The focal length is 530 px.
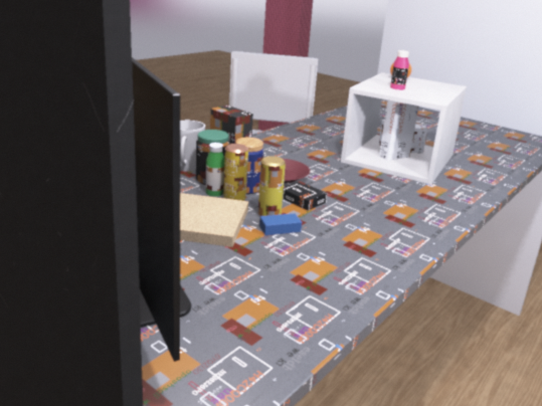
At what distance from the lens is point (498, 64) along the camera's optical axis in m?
1.937

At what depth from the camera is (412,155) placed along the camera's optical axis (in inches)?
63.01

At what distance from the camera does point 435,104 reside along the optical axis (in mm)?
1351

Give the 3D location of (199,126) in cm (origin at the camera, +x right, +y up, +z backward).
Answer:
(-19.4, 20.9, -142.9)

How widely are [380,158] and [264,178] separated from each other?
53.6 cm

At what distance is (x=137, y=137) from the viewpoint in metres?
0.687

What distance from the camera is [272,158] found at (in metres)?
1.160

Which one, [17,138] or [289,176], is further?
[289,176]

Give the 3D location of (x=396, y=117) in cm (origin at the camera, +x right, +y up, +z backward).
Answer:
(35.7, 24.4, -149.0)

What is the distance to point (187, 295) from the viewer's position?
918mm

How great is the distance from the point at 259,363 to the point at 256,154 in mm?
585

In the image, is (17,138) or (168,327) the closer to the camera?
(17,138)

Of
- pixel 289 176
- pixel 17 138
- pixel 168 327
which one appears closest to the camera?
pixel 17 138

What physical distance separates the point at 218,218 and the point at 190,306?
28.0 cm

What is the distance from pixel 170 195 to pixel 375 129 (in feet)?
4.125

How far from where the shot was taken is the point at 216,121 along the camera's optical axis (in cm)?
136.3

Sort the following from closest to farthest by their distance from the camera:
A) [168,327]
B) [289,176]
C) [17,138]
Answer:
1. [17,138]
2. [168,327]
3. [289,176]

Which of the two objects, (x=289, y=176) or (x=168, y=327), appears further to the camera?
(x=289, y=176)

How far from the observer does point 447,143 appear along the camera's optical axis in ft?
4.972

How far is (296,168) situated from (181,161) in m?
0.311

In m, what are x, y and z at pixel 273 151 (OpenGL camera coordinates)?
(0.006, 0.156, -1.587)

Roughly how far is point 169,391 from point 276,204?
53.1 cm

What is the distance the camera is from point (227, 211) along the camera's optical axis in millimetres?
1156
